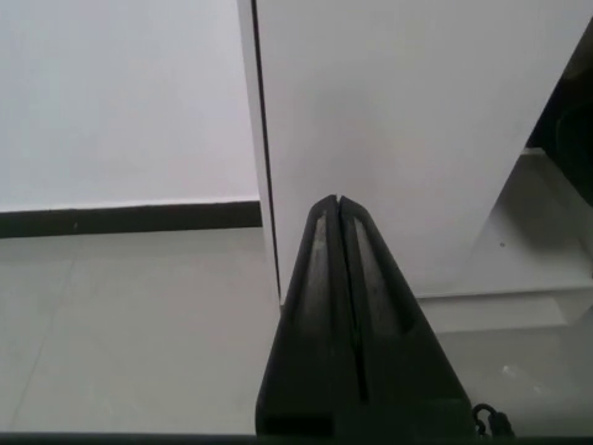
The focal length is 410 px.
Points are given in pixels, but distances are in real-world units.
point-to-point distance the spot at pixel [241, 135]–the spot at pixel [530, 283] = 41.1 centimeters
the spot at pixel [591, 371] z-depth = 53.6 centimeters
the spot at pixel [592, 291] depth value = 52.0 centimeters
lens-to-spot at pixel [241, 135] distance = 54.5 centimeters
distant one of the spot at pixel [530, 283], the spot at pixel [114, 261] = the spot at pixel [114, 261]
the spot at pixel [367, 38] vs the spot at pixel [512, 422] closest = the spot at pixel [367, 38]
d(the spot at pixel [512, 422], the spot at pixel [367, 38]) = 50.4 centimeters
